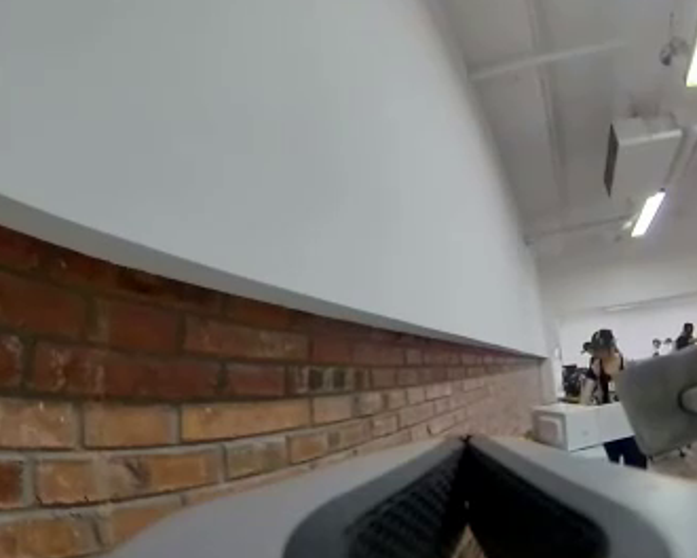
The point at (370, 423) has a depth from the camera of seven hundred three millimetres.
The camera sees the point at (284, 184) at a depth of four hundred thirteen millimetres.
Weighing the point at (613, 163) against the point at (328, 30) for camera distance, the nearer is the point at (328, 30).
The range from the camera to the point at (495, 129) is two thousand one hundred one millimetres.
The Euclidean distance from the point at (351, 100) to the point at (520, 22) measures one thousand five hundred thirty-eight millimetres.
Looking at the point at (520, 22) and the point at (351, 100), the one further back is the point at (520, 22).
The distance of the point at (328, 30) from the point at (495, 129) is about two thousand fifty-five millimetres.
